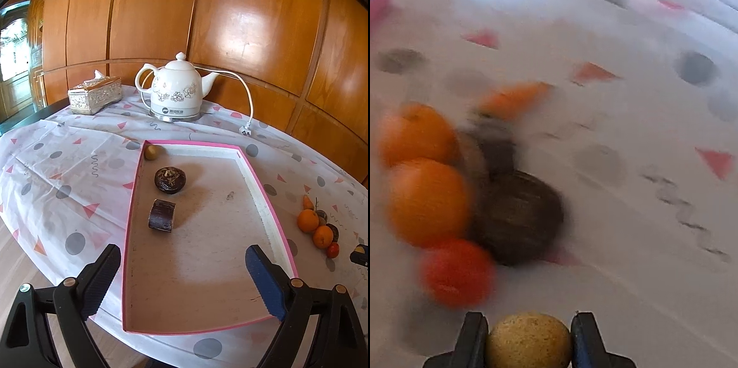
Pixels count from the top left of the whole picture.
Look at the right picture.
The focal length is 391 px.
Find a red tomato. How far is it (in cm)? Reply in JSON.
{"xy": [457, 272], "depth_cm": 15.3}
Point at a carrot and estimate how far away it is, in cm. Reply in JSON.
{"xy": [512, 97], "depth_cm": 22.1}
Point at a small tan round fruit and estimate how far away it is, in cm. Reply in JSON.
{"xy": [528, 361], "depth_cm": 10.5}
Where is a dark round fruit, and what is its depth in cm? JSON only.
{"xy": [518, 215], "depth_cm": 17.0}
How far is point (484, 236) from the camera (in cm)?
16.6
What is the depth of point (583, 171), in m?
0.212
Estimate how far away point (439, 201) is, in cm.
16.1
